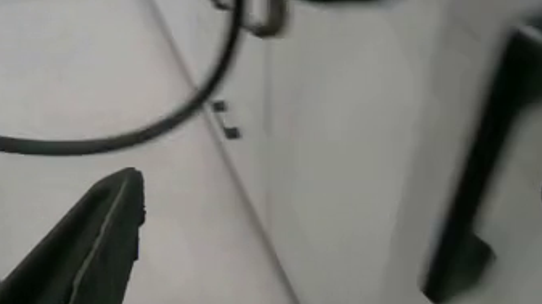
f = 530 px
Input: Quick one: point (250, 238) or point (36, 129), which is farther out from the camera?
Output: point (36, 129)
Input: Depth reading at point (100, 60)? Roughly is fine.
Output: 146 centimeters
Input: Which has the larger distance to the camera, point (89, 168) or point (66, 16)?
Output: point (66, 16)
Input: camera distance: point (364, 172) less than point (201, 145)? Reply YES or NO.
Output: YES
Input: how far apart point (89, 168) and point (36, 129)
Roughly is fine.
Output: 19 centimeters
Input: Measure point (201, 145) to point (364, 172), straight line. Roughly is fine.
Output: 79 centimeters
